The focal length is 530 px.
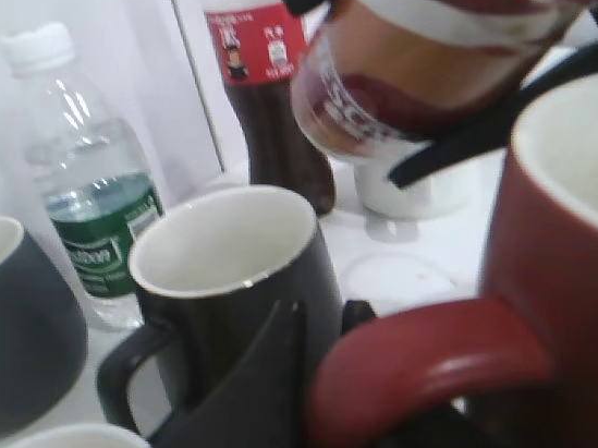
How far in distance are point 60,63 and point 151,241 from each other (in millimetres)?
90

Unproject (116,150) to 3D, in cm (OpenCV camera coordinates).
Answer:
(-8.6, -3.4, 25.4)

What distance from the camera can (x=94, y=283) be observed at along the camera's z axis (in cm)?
27.0

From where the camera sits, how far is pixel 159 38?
1.154 ft

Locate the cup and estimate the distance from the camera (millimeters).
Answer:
(583, 234), 64 millimeters

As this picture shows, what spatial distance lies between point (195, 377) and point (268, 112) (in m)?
0.15

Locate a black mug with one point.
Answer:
[235, 279]

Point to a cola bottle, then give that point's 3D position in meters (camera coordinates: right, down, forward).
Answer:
[268,94], at (-0.016, -0.069, 0.283)

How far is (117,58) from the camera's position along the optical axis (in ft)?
1.09

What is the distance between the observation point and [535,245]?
0.236 feet

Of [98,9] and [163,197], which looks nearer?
[98,9]

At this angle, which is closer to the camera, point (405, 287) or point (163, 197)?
point (405, 287)

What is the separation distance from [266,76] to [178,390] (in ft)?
0.52

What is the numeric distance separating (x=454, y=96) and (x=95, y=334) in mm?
235

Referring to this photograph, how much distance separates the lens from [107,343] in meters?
0.29

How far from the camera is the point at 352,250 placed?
12.34 inches

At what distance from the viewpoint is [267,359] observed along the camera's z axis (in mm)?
91

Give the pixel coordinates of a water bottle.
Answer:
[83,192]

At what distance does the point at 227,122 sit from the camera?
40.3 cm

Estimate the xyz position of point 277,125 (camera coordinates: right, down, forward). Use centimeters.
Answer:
(-1.2, -5.5, 29.6)

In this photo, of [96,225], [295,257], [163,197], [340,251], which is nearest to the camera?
[295,257]
